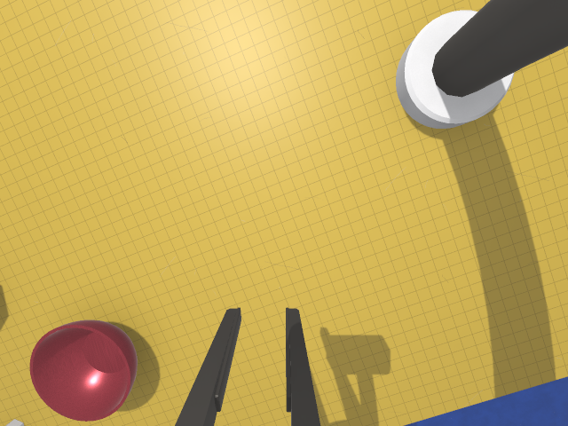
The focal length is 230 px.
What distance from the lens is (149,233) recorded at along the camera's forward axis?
0.779 ft

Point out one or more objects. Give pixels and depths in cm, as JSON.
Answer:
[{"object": "bowl", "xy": [84, 369], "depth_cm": 24.9}]

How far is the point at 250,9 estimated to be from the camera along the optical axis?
211 mm

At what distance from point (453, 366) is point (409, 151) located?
225 millimetres

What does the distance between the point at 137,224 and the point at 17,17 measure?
0.225 m

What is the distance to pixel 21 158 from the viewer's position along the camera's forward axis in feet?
0.771

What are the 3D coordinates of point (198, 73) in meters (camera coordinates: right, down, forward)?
(-0.081, -0.133, 0.219)

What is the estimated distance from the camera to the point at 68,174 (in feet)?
0.769

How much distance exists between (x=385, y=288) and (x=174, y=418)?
27.4 cm

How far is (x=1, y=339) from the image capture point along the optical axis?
25.7 centimetres

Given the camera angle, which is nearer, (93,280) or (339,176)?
(339,176)

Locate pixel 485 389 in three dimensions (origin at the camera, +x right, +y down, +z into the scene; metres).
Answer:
(0.209, 0.183, 0.239)

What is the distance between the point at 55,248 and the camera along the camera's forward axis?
9.58 inches

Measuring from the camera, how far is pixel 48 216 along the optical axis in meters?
0.240

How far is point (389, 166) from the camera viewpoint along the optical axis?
8.67 inches

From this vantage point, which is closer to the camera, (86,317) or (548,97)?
(548,97)

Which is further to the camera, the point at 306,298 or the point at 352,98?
the point at 306,298

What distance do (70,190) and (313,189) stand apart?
0.248m
